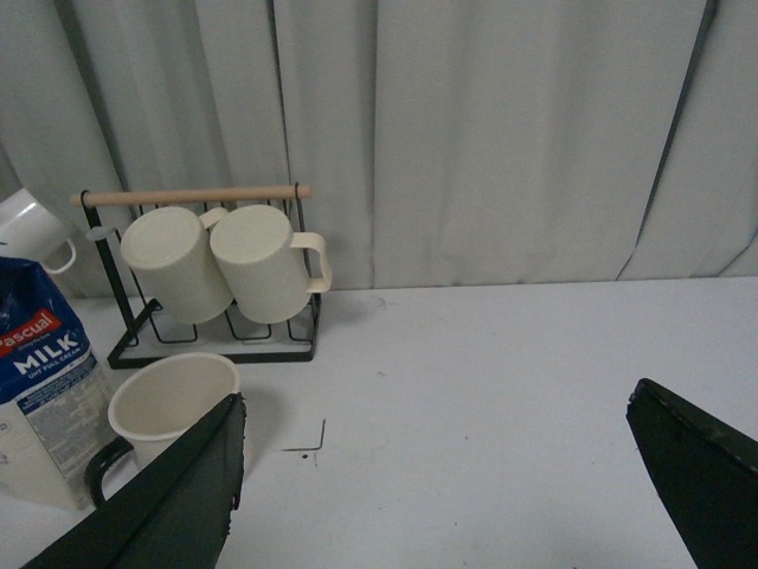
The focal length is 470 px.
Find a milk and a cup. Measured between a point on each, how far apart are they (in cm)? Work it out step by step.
Milk: pixel (42, 379), depth ≈ 32.2 cm
Cup: pixel (167, 404), depth ≈ 40.0 cm
Difference in the image plane ≈ 6.3 cm
Depth difference = 40.0 − 32.2 = 7.8 cm
Total distance = √(difference in the image plane² + depth difference²) = √(6.3² + 7.8²) = 10.0 cm
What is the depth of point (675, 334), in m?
0.554
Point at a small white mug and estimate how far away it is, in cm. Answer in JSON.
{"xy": [30, 231], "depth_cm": 48.4}
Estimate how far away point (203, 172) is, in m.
0.539
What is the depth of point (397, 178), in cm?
54.2
